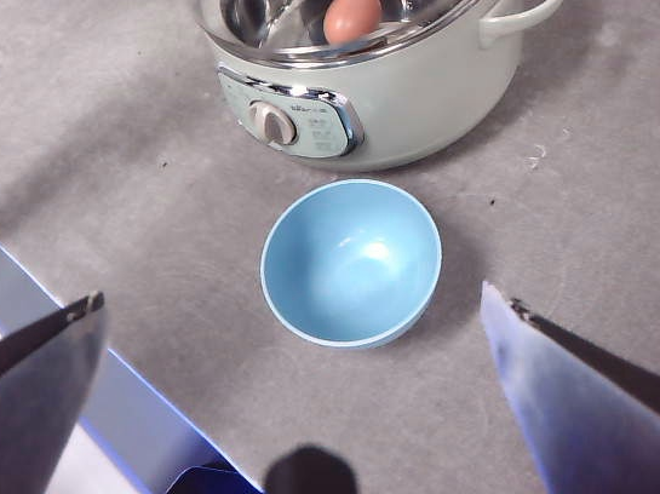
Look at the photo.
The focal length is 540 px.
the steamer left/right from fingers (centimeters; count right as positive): 5.7
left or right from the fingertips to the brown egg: right
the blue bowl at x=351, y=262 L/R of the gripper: right
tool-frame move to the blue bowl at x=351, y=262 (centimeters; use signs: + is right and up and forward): [3.8, -11.5, 24.5]
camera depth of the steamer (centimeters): 35.3
